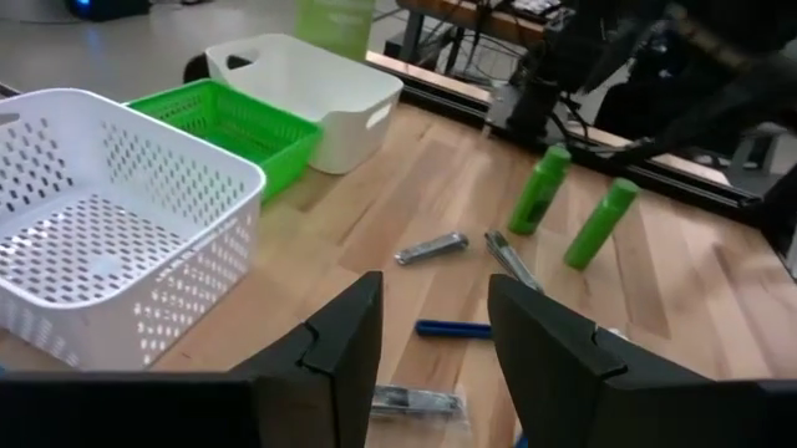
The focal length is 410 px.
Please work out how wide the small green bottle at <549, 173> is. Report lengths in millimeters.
30 millimeters.
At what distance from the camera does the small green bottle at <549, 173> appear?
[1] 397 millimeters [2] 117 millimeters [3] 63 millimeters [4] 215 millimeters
1
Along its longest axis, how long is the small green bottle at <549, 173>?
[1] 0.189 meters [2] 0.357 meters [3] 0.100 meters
3
